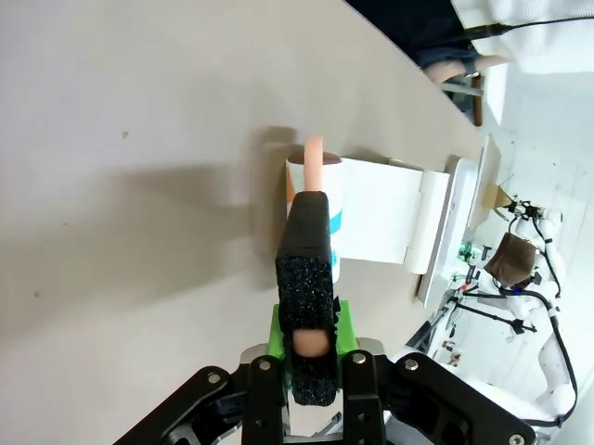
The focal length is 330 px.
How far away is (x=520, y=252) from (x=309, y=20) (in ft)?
3.047

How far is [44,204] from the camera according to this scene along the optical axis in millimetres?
126

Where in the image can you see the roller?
(316,198)

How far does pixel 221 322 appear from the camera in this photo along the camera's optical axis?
0.832 ft

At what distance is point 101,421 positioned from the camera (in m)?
0.179

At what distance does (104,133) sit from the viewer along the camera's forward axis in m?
0.142

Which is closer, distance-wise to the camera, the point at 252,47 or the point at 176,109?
the point at 176,109

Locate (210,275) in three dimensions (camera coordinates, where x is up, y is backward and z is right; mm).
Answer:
(-26, -231, -67)

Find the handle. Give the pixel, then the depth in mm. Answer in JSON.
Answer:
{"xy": [307, 277], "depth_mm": 113}

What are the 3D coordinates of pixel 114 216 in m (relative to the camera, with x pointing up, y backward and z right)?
(0.013, -0.160, -0.102)

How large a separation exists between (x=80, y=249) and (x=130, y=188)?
0.141ft

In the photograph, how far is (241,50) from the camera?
0.621 feet

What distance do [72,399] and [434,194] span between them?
0.346 m

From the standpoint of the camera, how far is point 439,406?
8.6 cm

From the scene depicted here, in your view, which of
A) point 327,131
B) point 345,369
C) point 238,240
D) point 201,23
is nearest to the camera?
point 345,369

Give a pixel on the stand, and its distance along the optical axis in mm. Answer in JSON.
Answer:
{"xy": [390, 223], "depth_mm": 335}

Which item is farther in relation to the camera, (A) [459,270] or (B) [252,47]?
(A) [459,270]

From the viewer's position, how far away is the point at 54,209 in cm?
13.1

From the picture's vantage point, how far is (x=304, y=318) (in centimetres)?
11.8

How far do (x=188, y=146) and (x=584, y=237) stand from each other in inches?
168.30
